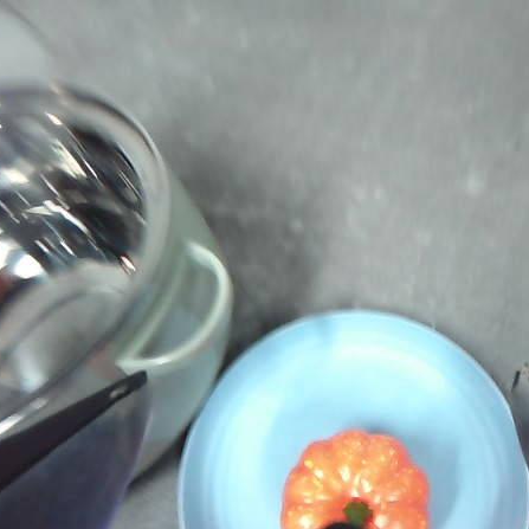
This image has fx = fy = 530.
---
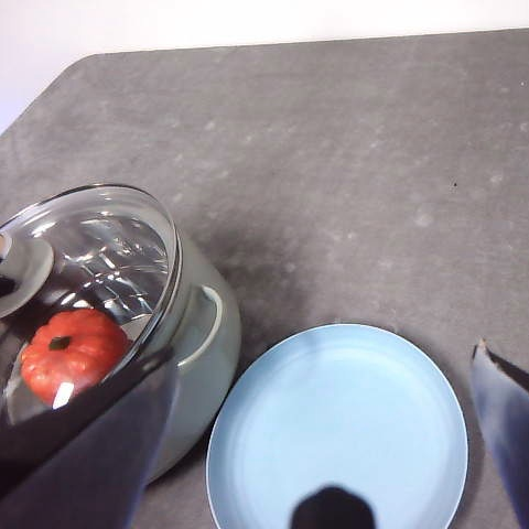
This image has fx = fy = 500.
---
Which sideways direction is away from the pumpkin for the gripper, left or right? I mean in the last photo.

right

